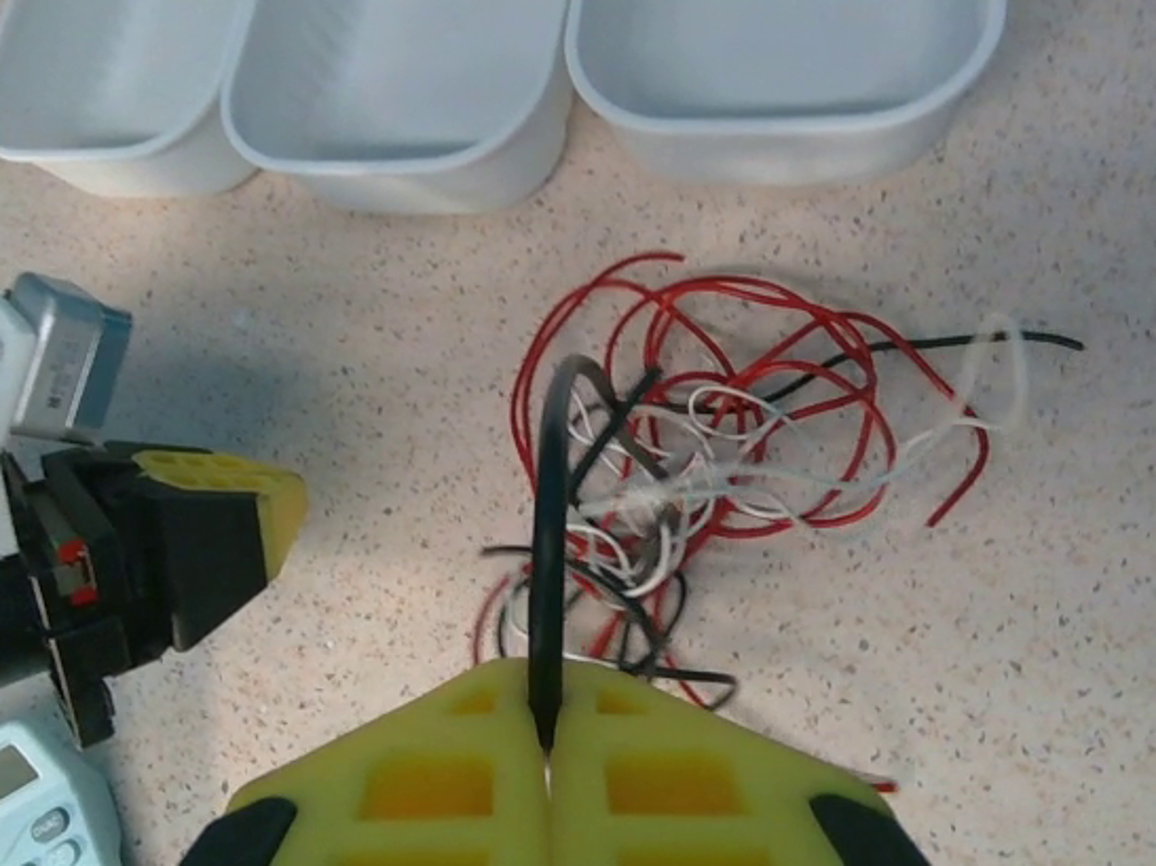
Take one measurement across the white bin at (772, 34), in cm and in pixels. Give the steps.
Actual size ≈ 16.0 cm
Opposite edges: (569, 34), (1000, 34)
Size in pixels = 1000 - 569 = 431 px
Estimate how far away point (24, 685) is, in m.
0.401
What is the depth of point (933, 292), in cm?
33.4
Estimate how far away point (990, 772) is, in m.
0.282
